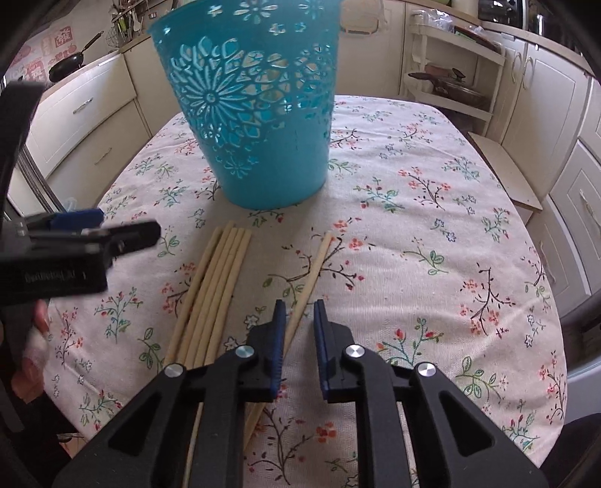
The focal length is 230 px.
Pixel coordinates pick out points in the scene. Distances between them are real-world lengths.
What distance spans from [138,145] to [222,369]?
1.570 metres

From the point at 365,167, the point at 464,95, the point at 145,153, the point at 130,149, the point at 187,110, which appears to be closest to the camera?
the point at 187,110

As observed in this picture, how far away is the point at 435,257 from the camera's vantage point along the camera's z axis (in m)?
0.141

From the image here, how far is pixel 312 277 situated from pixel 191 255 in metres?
0.092

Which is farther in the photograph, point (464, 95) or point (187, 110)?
point (464, 95)

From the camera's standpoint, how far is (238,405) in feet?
0.182

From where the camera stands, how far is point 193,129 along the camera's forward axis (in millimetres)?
128

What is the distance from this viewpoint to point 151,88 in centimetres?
85.4

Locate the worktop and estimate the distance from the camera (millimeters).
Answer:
(432, 233), 154 millimeters

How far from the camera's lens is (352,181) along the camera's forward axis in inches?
7.56

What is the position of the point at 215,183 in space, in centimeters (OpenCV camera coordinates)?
(-8.3, -6.6, 20.7)

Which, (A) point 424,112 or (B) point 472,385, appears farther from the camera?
(A) point 424,112

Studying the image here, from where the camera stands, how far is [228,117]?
0.109 meters

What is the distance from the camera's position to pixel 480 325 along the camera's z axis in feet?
0.353

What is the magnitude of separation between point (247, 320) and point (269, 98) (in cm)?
12.5

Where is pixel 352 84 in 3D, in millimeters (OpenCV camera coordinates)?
(234, -760, 831)

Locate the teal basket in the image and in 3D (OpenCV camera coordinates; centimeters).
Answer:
(259, 113), at (-2.2, -7.5, 10.9)

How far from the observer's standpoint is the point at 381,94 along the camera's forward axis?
2.759 ft

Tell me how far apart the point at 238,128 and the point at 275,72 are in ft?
0.131
